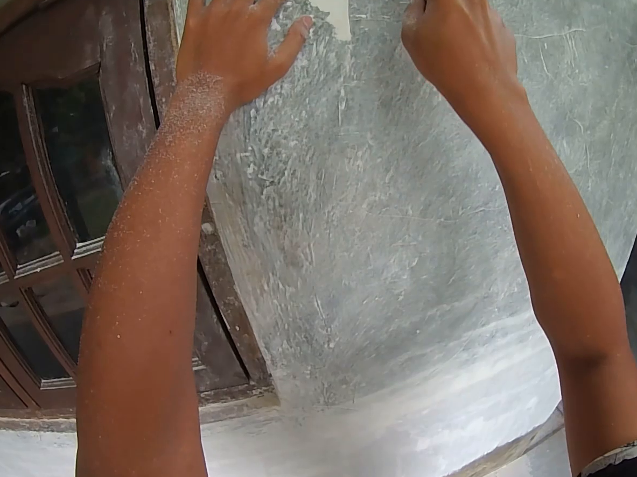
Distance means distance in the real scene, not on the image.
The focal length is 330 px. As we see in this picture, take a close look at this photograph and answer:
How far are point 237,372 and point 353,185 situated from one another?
0.342m

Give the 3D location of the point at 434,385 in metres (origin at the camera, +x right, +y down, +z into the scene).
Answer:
(0.218, 0.286, 0.565)

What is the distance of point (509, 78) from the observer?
0.178m

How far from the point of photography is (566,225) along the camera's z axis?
7.21 inches

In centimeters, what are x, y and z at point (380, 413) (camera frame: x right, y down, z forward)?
(11.2, 34.0, 56.8)

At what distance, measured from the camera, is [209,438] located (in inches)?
19.70

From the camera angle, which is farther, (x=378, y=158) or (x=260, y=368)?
(x=260, y=368)

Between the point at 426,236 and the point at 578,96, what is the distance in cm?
33.9

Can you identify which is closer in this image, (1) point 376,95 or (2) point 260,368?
(1) point 376,95

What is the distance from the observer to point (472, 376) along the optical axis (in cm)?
58.6

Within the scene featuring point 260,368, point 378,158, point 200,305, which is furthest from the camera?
point 260,368

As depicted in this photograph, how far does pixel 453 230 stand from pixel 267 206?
240 mm

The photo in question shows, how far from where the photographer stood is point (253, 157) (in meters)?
0.317

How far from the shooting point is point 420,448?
71.3 cm

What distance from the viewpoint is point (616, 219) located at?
49.6 cm

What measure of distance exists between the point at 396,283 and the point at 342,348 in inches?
4.91

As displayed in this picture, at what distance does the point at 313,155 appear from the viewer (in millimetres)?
331

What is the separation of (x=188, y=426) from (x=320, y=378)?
36.4 cm

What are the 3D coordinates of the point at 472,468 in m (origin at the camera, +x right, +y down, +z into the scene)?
(0.585, 0.932, 0.979)

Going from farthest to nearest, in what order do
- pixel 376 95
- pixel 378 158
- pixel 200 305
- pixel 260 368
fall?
1. pixel 260 368
2. pixel 200 305
3. pixel 378 158
4. pixel 376 95

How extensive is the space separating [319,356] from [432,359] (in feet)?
0.692

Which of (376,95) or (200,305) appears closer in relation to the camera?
(376,95)

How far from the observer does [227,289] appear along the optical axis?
413 mm
